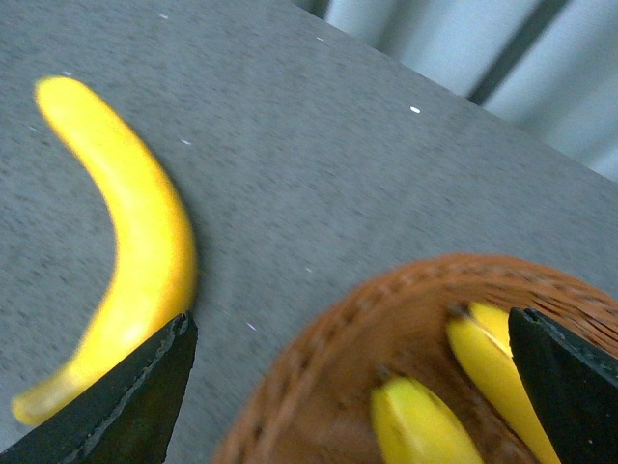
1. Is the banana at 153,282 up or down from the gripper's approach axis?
Down
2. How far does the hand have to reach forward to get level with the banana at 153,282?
About 0.071 m
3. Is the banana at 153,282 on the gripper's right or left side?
Left
